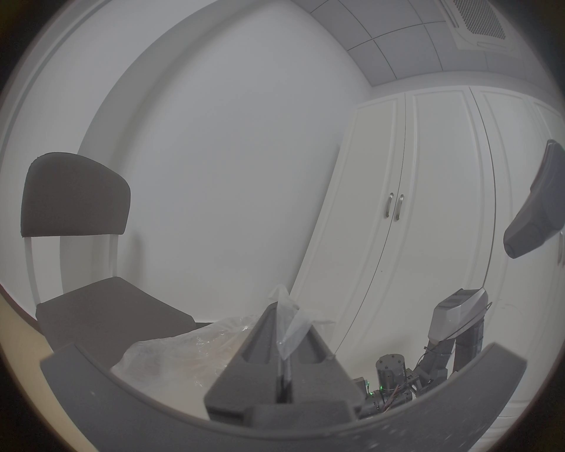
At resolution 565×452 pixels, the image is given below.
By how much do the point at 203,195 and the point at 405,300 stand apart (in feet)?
3.15

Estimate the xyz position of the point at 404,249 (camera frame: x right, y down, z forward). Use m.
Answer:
(0.459, 0.088, 0.470)

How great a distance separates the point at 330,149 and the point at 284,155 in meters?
0.45

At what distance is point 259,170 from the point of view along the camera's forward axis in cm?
81.3

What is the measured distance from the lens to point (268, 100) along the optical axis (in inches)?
28.61

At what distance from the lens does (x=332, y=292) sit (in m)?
0.65

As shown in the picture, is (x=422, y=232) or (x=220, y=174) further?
(x=220, y=174)

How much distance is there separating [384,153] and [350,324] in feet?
2.64

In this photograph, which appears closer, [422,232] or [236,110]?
[422,232]

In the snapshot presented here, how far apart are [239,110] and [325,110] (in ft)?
2.29

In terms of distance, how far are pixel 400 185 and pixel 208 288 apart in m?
1.09

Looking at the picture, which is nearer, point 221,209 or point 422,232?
point 422,232

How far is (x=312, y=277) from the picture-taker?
0.77 metres

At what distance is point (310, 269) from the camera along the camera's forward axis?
79.7cm

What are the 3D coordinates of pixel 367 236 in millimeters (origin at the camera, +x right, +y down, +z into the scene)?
(368, 45, 606)

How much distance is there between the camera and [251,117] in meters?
0.71

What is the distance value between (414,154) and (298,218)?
76.5 centimetres

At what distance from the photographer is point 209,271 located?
30.24 inches

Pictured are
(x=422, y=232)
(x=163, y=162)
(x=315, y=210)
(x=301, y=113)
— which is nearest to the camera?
(x=422, y=232)

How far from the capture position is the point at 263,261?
95.5 centimetres

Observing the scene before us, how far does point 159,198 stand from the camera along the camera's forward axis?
1.865 feet

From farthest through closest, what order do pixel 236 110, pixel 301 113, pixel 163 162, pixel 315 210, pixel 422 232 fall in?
pixel 315 210 → pixel 301 113 → pixel 236 110 → pixel 163 162 → pixel 422 232

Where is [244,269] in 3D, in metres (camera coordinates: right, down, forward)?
(-0.231, 0.263, 0.890)
